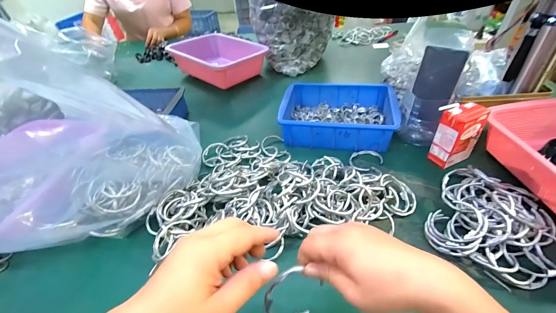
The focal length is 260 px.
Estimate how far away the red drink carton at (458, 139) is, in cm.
47.5
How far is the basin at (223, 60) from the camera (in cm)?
87.9
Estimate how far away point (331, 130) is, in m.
0.552
